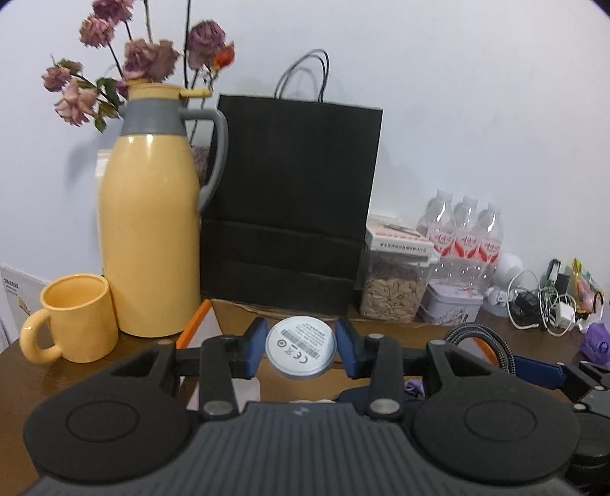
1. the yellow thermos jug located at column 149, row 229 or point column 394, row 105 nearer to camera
the yellow thermos jug located at column 149, row 229
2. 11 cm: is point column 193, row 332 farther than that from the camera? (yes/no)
yes
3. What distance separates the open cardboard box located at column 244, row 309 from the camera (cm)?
30.6 cm
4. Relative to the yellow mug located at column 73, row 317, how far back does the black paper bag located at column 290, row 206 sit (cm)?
19.3 cm
